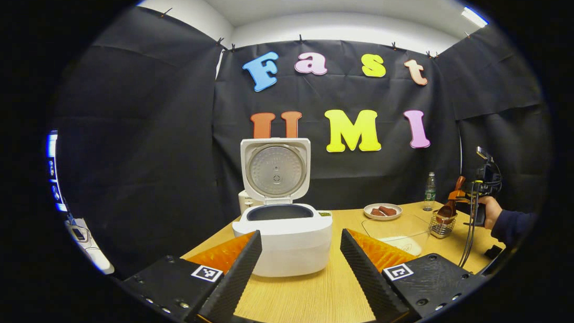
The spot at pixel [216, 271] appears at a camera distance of 7 cm.
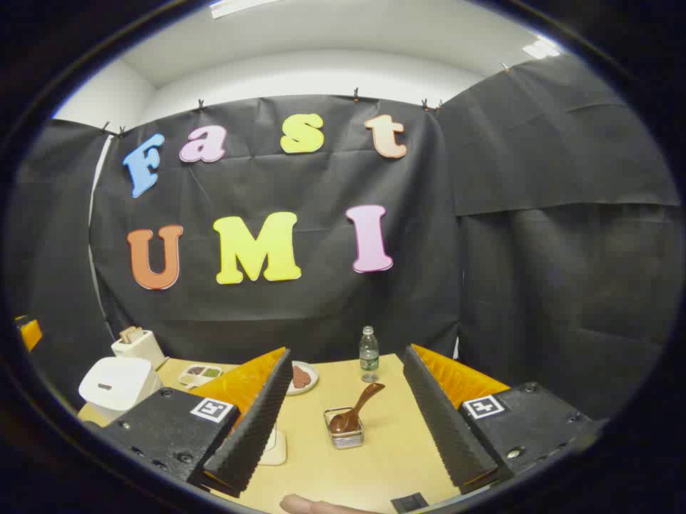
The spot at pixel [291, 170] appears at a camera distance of 90 cm.
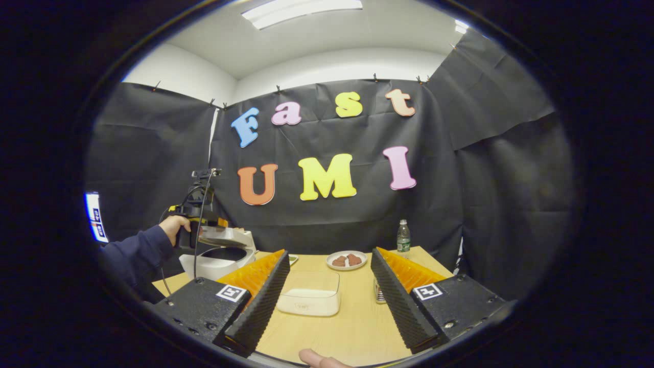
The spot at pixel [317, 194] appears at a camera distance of 102 cm.
